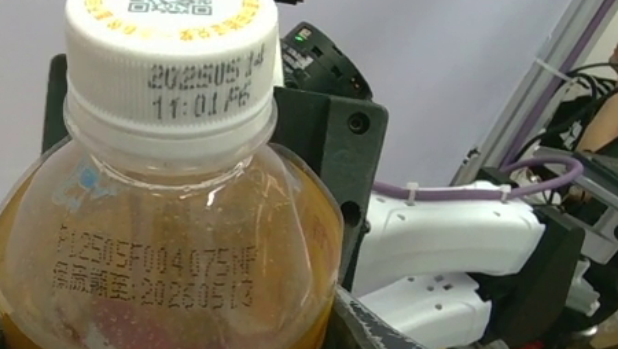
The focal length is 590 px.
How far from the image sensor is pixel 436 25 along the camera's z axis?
64.9 centimetres

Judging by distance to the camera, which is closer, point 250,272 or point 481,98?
point 250,272

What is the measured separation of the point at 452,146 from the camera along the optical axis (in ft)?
2.331

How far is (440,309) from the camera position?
0.468 metres

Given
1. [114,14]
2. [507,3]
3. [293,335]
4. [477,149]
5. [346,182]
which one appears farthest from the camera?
[477,149]

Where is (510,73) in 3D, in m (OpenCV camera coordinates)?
(0.214, -0.109, 0.686)

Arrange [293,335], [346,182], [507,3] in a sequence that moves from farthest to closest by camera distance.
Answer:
[507,3] → [346,182] → [293,335]

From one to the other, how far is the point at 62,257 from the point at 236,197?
2.8cm

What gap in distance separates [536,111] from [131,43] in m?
0.665

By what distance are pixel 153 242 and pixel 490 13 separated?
631 millimetres

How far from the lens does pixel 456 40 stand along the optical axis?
65.9 cm

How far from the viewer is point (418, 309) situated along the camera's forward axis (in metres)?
0.463

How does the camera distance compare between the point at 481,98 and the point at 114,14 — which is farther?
the point at 481,98

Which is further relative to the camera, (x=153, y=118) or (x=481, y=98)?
(x=481, y=98)

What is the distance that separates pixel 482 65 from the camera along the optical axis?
676mm

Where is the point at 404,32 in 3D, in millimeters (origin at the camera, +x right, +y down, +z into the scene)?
(96, -148, 646)

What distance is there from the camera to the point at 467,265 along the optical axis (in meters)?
0.449

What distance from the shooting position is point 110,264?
0.084 meters

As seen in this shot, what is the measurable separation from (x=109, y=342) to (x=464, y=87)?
641 millimetres

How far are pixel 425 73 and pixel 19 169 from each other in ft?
1.534

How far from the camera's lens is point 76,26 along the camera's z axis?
0.236ft

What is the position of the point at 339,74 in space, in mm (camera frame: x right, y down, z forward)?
(12, -42, 258)
